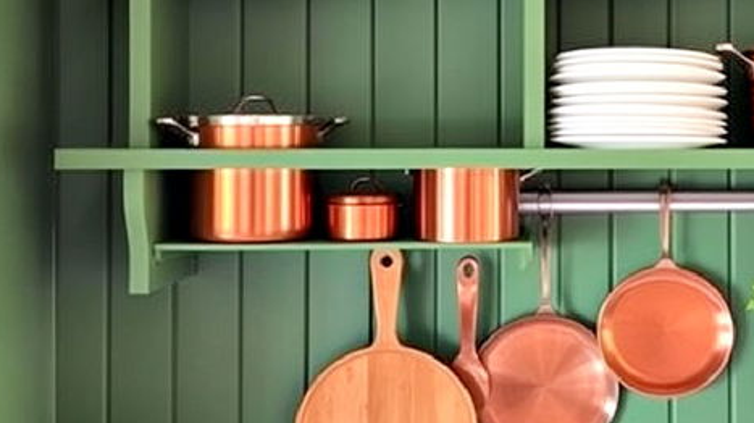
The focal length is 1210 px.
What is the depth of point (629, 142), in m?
1.622
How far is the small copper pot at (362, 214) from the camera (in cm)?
168.0
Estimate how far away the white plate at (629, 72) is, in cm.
163.3
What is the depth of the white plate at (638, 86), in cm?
163.1
